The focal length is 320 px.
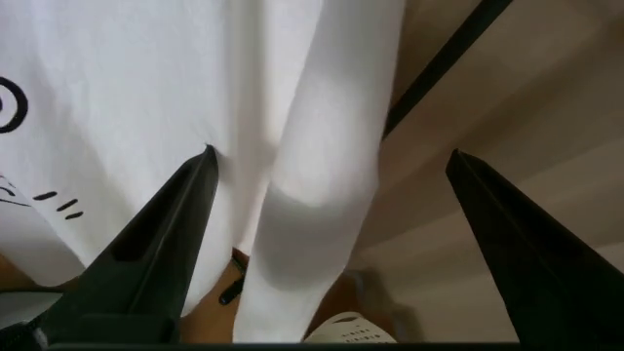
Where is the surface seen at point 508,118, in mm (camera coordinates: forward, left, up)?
(457, -293, 84)

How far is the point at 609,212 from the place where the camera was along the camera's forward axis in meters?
0.423

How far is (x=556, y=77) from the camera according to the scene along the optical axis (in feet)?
1.259

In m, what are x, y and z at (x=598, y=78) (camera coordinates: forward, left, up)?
(0.353, -0.329, 0.110)

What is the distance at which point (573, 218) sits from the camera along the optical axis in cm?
46.8

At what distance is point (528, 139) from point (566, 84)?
0.308ft

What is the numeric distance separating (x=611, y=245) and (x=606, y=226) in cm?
3.8

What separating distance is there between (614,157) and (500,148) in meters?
0.135

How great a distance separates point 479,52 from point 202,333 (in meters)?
1.032

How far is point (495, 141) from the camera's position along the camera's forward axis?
49.2cm

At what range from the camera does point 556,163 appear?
0.440 metres

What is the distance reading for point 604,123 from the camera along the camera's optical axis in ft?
1.216

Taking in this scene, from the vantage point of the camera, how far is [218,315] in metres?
1.016

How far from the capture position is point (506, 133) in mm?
471

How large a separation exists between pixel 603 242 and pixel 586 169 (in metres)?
0.131

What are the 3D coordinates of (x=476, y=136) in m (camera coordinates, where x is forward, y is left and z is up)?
(0.513, -0.274, 0.063)

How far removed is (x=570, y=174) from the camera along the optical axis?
1.421 feet
